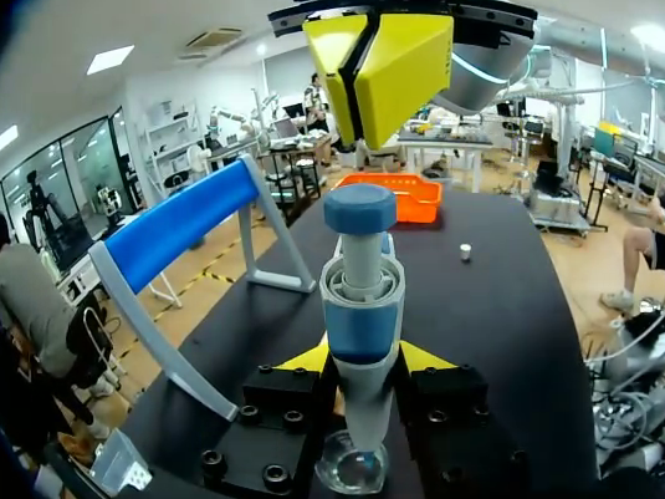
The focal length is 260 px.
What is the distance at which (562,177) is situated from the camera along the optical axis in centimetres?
154.8

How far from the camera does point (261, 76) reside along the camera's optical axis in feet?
17.36

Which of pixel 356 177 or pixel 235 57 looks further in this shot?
pixel 235 57

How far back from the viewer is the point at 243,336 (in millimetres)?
438

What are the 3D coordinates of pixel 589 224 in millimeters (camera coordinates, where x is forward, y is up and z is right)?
(1598, 231, 2412)

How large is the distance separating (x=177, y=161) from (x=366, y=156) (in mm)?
3174

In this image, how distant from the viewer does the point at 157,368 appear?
125.8 centimetres

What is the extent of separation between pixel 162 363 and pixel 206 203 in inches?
10.50

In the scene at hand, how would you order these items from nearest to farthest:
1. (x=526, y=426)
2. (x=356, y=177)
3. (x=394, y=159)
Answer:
(x=526, y=426)
(x=356, y=177)
(x=394, y=159)

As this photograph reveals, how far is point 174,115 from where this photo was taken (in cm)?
361.9

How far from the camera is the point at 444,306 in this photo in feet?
1.37

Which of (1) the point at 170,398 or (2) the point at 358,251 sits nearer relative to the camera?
(2) the point at 358,251

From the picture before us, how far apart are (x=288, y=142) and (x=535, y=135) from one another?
333.0 cm

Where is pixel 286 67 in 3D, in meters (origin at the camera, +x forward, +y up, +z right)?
(5.048, 4.198, -1.203)

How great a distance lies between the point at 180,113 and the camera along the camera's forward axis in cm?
368.3

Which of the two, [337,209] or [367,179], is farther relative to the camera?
[367,179]

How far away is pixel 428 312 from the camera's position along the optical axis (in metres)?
0.41

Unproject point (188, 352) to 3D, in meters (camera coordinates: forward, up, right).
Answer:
(0.414, -0.190, -0.274)

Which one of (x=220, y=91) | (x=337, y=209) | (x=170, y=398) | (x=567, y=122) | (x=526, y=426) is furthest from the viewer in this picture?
(x=220, y=91)

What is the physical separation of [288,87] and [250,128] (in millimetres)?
3631

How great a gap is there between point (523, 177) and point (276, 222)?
361.0cm

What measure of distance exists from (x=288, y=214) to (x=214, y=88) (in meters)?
3.91

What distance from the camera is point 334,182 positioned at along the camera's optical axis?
341.7cm
